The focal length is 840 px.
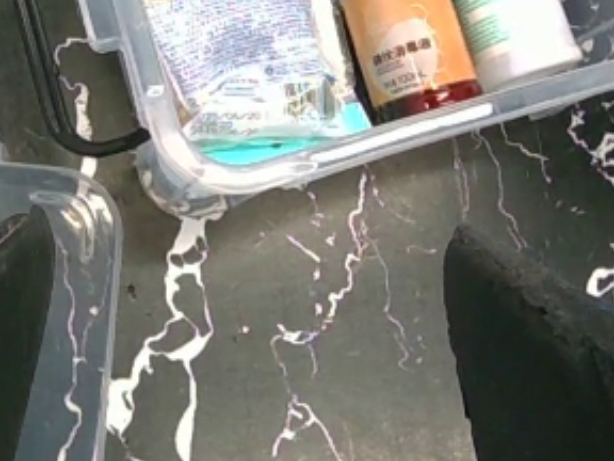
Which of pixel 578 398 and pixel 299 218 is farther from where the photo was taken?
pixel 299 218

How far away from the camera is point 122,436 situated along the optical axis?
0.332m

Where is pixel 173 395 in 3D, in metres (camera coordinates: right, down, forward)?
(-0.053, 0.065, 0.338)

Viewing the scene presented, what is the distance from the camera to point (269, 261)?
0.351 metres

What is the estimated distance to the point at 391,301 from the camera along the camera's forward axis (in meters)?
0.363

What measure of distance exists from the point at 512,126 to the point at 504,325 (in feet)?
0.923

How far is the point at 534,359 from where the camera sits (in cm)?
10.5

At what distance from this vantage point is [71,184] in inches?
13.07

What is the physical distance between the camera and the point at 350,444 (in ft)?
1.161

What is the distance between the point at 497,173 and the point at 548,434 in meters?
0.289

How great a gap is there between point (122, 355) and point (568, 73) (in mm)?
197

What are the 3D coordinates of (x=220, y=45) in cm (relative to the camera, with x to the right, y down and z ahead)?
(-3.2, -6.9, 30.5)

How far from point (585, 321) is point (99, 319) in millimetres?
259

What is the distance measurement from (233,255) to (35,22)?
12.2 centimetres

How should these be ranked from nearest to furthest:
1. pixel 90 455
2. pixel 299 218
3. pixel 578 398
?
pixel 578 398
pixel 90 455
pixel 299 218

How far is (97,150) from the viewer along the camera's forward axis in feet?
0.957

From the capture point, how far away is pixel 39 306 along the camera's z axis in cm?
14.4

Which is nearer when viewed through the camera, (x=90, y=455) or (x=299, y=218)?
(x=90, y=455)

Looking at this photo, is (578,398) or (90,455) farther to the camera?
(90,455)

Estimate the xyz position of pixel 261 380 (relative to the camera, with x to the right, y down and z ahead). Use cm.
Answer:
(-1.9, 6.0, 34.7)

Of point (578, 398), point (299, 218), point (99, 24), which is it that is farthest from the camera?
point (299, 218)

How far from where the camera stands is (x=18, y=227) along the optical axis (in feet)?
0.440

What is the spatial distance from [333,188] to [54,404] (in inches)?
5.59
